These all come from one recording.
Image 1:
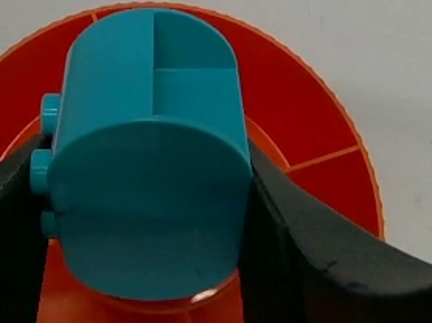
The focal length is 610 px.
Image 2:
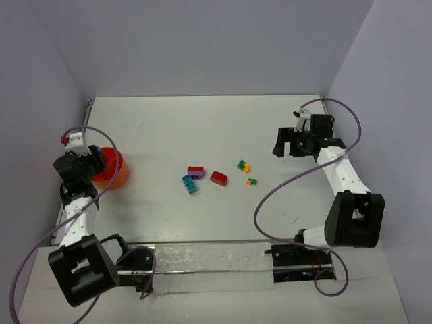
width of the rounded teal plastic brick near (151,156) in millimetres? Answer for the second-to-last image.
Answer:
43 mm
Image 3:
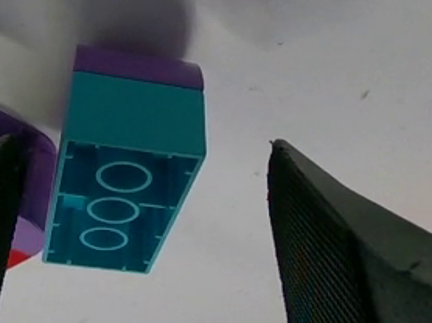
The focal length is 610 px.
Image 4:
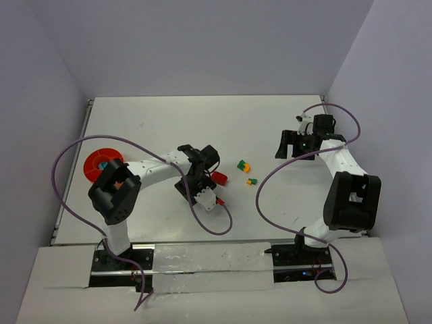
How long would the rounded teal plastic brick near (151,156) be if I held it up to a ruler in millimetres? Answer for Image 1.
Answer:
64 mm
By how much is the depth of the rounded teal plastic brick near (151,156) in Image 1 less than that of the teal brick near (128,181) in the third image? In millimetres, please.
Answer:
33 mm
